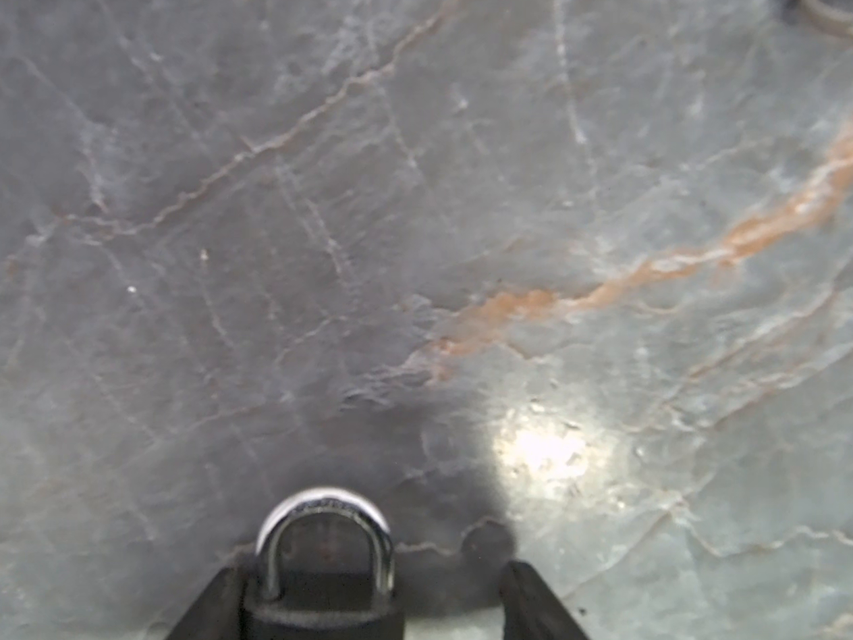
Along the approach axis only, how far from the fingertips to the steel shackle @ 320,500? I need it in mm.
Roughly 5 millimeters ahead of the tips.
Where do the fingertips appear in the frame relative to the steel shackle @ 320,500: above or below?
In the frame, the fingertips are below the steel shackle @ 320,500.
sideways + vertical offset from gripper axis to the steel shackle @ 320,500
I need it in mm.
It's 8 millimeters left and 20 millimeters up in the gripper's frame.
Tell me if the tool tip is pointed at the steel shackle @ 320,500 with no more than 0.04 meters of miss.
Yes.
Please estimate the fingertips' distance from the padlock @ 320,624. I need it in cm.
Distance is 1.2 centimeters.
